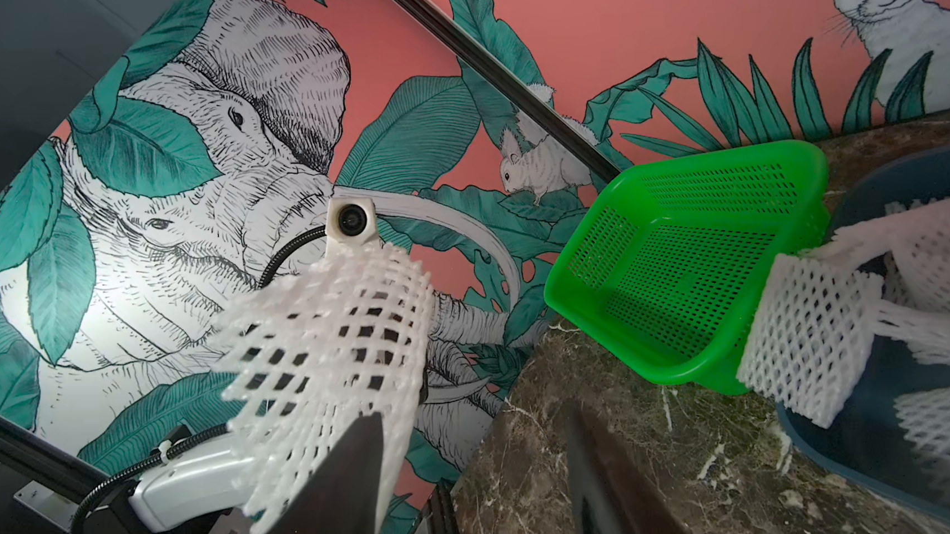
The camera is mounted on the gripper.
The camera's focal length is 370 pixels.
From the fingertips, the distance to the blue basket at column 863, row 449 comes to 339 mm.
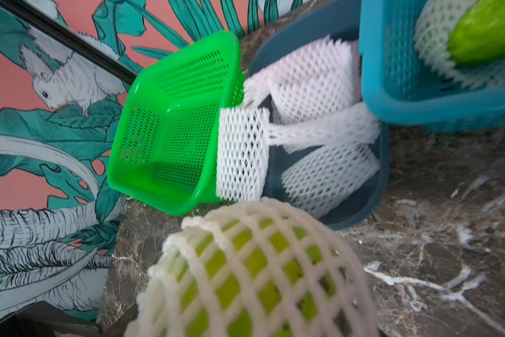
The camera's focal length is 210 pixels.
From the fingertips, the distance to the teal basket at column 401, row 102 comes to 157 mm.
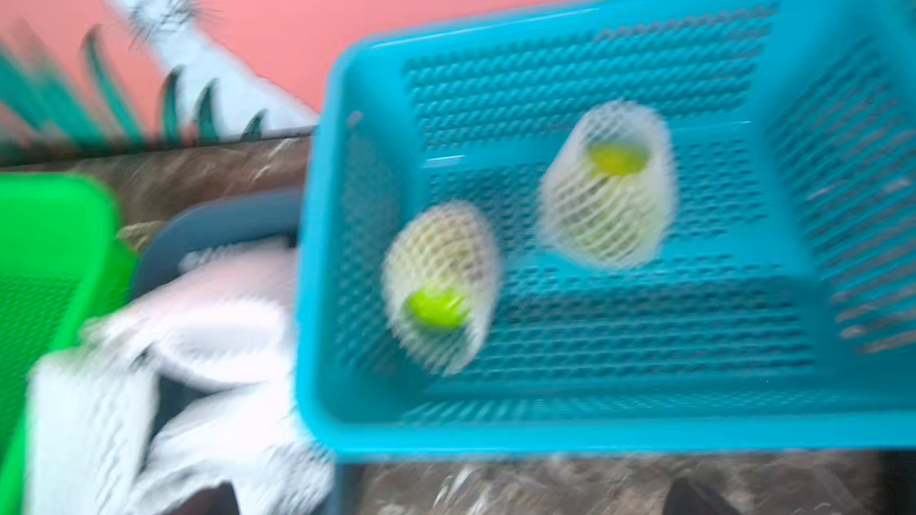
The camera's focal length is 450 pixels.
From the fingertips, the distance to the blue basket at column 853, row 305 comes to 322 mm.
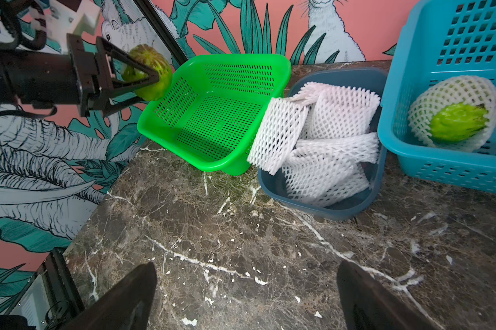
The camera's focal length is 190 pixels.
From the fingertips, the distance to the blue basket at column 458, row 32 comes to 429 mm.
